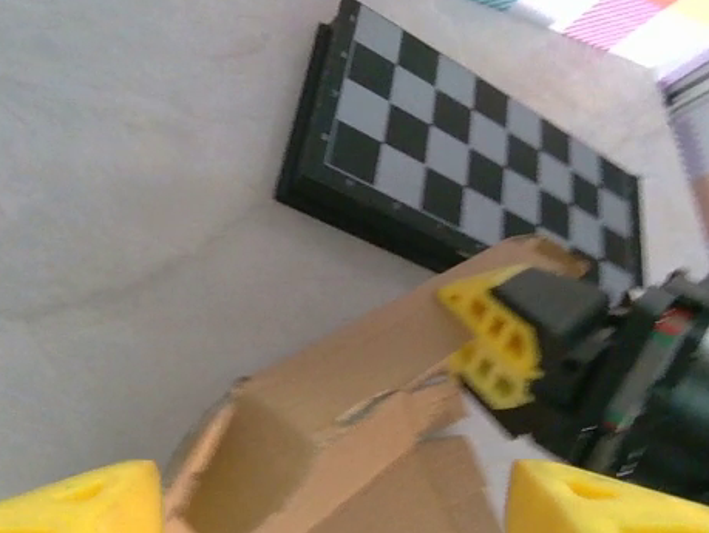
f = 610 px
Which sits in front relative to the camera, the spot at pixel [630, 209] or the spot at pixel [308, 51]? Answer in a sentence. The nearer to the camera, of the spot at pixel [630, 209] and the spot at pixel [308, 51], is the spot at pixel [308, 51].
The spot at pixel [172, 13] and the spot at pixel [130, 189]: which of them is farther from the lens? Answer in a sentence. Measured from the camera, the farther of the spot at pixel [172, 13] and the spot at pixel [130, 189] is the spot at pixel [172, 13].
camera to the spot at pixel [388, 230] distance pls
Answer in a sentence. From the lens, the spot at pixel [388, 230] is about 44.9 centimeters away.
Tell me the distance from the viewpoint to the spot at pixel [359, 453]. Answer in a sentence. The range from the camera to the spot at pixel [359, 453] is 38.3 centimeters.
